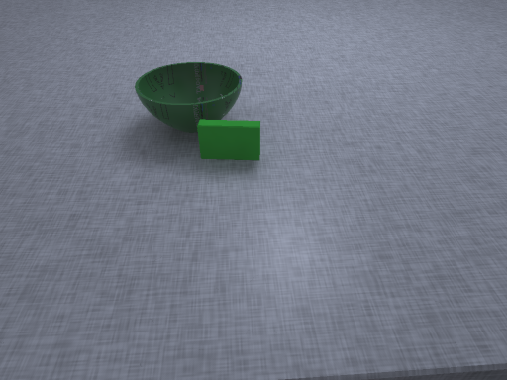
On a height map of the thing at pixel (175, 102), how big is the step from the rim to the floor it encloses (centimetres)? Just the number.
4.3
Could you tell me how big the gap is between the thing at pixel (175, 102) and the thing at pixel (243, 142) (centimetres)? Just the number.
0.8
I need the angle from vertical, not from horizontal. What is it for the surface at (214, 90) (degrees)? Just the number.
37
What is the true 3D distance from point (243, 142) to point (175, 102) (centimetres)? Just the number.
11.6
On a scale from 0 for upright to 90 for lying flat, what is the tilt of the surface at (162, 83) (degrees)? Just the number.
26
